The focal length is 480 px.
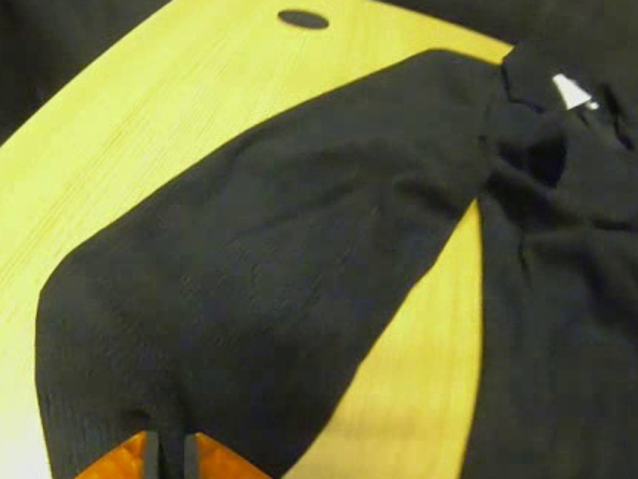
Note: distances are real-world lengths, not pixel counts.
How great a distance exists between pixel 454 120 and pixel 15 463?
1.128 ft

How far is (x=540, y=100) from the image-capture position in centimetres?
37.9

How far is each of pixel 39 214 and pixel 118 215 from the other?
4.2 centimetres

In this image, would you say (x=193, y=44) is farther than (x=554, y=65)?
No

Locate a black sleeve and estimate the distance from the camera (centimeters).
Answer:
(268, 255), 20.9 centimeters

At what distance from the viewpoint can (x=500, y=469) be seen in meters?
0.169

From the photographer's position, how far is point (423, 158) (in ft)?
0.903

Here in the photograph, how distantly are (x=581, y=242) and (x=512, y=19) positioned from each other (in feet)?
1.511

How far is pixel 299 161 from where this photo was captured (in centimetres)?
25.1

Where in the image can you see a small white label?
(572,93)

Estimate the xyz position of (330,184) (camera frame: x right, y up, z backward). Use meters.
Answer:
(0.007, 0.033, -0.248)

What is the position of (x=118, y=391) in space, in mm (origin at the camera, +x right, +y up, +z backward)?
(-70, -64, -150)

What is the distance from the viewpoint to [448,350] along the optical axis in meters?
0.207

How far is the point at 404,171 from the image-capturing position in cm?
26.6

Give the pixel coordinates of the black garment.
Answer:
[607,373]

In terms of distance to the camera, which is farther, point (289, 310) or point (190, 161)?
point (190, 161)

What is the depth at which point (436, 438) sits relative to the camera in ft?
0.584

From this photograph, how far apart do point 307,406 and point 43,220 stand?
0.519 ft

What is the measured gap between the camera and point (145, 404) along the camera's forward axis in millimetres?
150

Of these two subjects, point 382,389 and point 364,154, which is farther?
point 364,154
